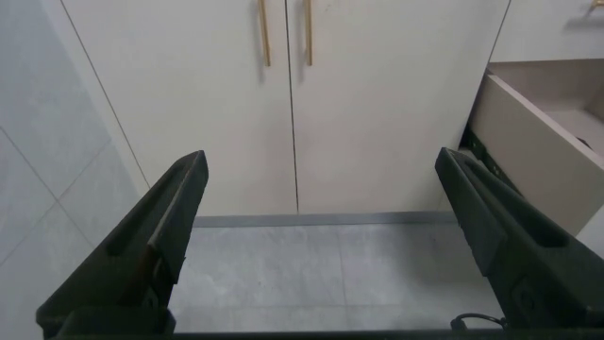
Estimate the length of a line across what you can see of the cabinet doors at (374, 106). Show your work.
Physical size ≈ 40.5 cm
Endpoints: (293, 106), (471, 106)
Size in the image = 471 - 293 = 178 px
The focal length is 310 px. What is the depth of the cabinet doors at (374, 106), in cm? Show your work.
Depth = focal length × physical size / size in the image = 310 × 40.5 / 178 = 70.5 cm
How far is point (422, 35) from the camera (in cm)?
58.5
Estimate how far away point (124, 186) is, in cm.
82.4
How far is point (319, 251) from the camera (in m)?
1.006
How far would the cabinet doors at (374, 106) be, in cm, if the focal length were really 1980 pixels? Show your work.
Depth = focal length × physical size / size in the image = 1980 × 40.5 / 178 = 450.5 cm
